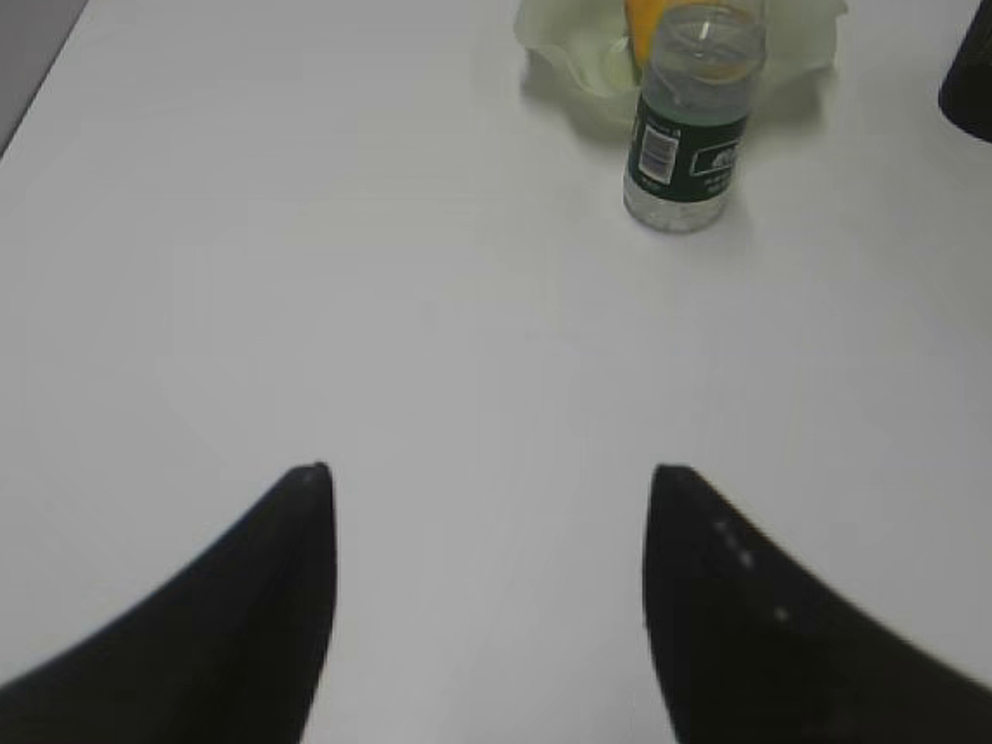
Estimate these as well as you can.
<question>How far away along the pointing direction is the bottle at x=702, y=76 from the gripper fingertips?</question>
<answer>12.8 in</answer>
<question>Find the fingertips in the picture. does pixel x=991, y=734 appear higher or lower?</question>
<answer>lower</answer>
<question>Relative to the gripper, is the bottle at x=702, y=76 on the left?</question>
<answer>no</answer>
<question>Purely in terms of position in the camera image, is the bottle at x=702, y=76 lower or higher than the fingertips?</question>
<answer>higher</answer>
